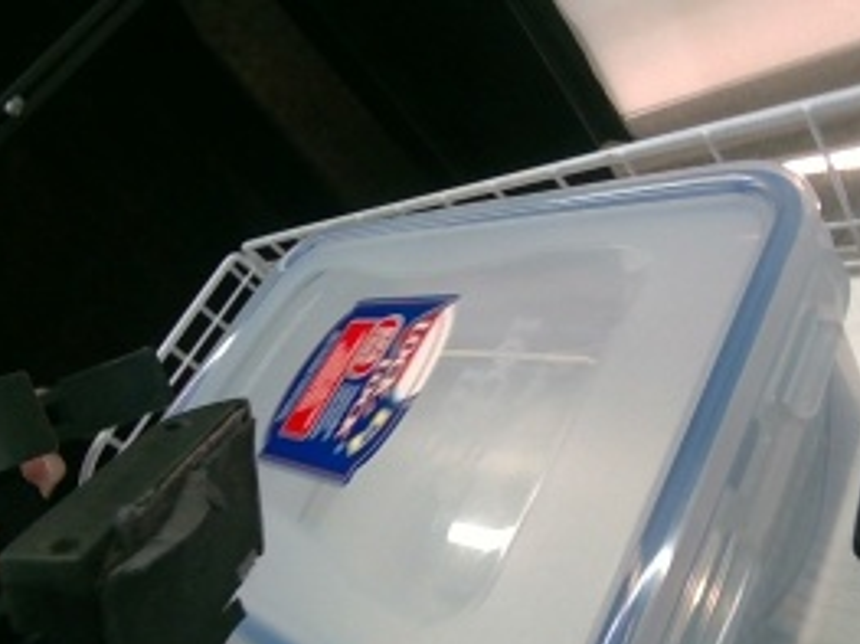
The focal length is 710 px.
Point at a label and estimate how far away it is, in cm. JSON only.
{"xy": [364, 374], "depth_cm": 17.5}
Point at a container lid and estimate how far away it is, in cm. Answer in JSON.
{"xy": [485, 354], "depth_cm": 15.2}
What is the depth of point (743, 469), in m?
0.109
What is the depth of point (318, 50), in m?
1.346
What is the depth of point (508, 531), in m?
0.119
